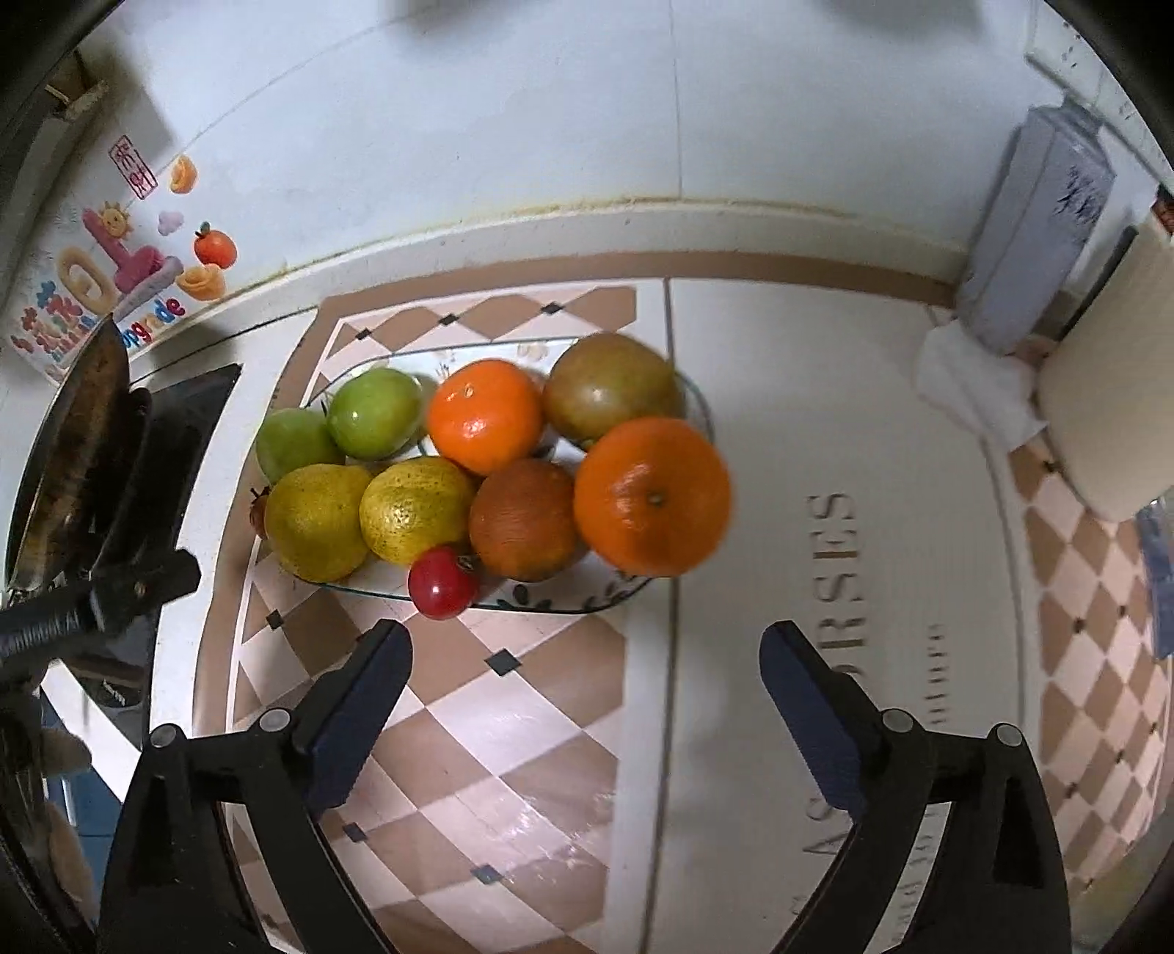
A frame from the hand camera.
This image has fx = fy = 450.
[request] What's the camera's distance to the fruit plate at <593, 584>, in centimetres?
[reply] 20.6 cm
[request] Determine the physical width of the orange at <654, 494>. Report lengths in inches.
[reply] 2.3 in
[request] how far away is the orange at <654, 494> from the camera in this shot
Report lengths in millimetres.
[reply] 155 mm
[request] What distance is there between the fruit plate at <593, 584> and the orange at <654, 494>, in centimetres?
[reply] 6.8 cm
